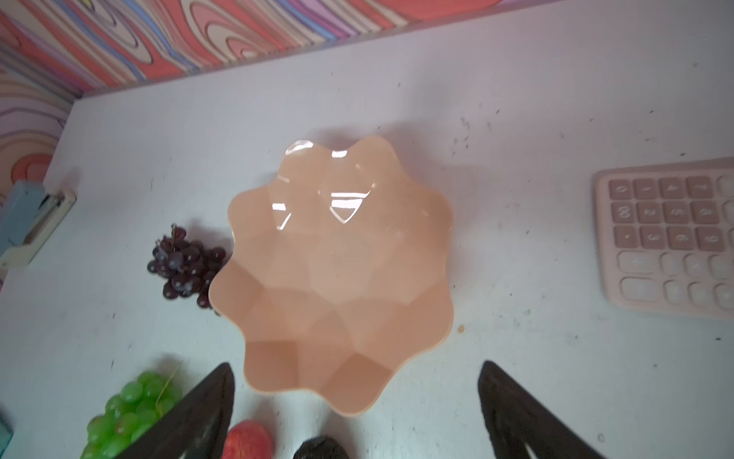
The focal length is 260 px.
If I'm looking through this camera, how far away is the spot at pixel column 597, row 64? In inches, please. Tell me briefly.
13.1 in, roughly.
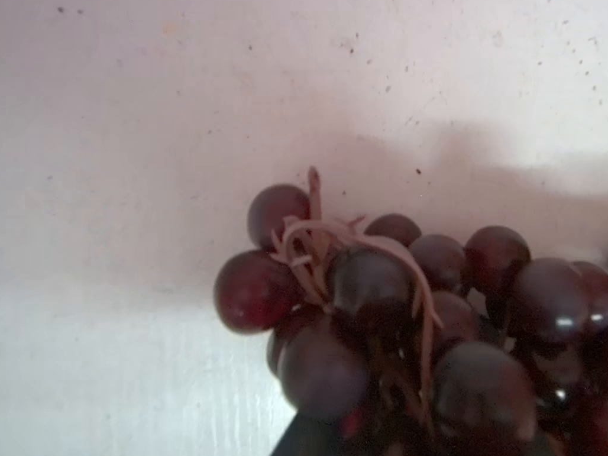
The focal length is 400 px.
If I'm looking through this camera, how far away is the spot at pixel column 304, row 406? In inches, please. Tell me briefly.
3.1 in, roughly.
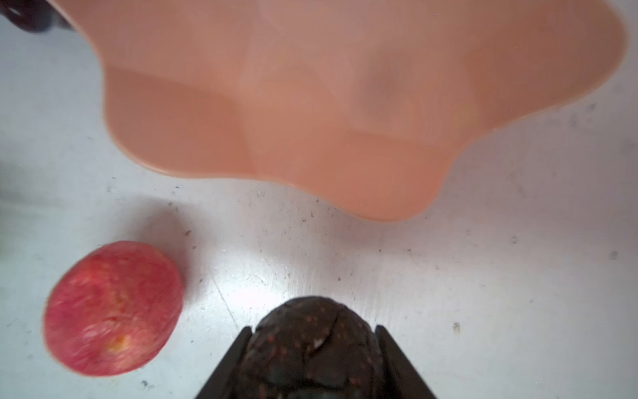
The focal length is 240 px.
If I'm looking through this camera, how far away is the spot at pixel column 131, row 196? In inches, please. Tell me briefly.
5.7 in, roughly.
